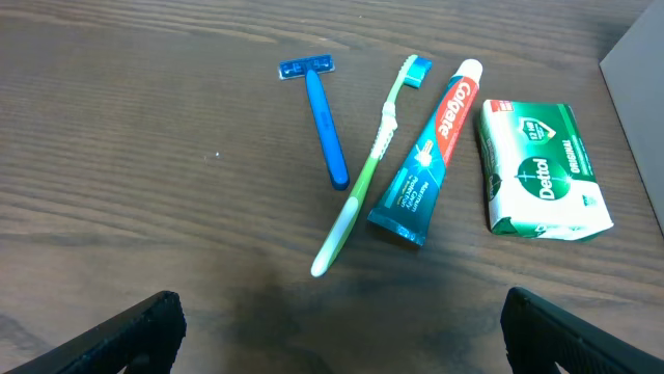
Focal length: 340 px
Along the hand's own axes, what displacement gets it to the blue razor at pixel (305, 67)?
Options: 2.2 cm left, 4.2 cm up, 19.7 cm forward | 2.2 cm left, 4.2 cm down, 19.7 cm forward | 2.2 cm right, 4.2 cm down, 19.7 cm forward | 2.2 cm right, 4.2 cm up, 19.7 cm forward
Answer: 2.2 cm left, 4.2 cm up, 19.7 cm forward
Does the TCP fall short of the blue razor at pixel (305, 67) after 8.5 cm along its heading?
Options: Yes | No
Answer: Yes
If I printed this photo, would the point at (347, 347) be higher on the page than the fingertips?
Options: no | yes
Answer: no
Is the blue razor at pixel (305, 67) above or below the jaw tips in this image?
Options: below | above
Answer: above
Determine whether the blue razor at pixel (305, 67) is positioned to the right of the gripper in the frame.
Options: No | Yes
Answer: No
